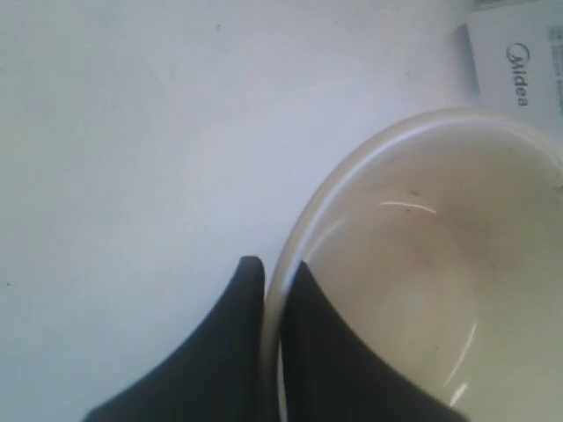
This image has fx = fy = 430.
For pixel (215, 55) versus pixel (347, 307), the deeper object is pixel (215, 55).
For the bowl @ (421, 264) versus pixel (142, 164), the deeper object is pixel (142, 164).
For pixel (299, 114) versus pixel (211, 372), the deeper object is pixel (299, 114).
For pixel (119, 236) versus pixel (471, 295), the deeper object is pixel (119, 236).
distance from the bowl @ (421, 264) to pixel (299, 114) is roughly 4.0 inches
